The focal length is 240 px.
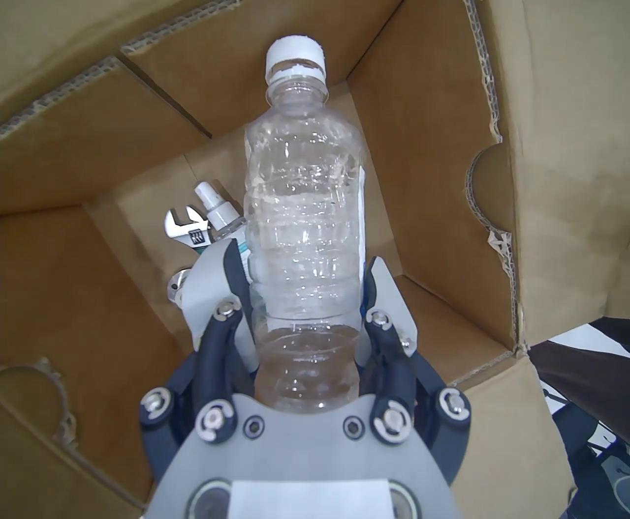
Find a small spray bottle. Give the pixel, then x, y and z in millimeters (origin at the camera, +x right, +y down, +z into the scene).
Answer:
[217,206], at (-87, -56, 230)

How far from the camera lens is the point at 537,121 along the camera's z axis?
0.113 metres

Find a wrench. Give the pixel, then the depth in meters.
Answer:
(183, 229), 0.237 meters

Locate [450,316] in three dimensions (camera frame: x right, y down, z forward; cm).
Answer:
(14.1, 5.3, 22.6)

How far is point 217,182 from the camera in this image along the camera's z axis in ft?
0.785

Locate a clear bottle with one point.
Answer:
[305, 195]

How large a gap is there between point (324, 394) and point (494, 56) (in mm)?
182

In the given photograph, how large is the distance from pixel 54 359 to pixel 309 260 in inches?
7.44

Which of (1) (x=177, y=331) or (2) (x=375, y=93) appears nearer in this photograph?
(2) (x=375, y=93)

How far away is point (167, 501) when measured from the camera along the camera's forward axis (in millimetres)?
47

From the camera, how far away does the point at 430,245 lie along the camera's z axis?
224mm

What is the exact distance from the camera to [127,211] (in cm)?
23.5

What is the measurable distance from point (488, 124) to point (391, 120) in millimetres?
92

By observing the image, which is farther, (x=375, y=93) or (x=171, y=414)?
(x=375, y=93)

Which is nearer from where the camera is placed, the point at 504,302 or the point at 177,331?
the point at 504,302

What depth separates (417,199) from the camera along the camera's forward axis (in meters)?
0.211

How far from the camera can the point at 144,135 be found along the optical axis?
6.30 inches

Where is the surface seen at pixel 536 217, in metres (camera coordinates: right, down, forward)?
(0.137, -0.027, 0.132)

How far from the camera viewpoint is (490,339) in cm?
19.1

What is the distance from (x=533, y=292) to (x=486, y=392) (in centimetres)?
7.9
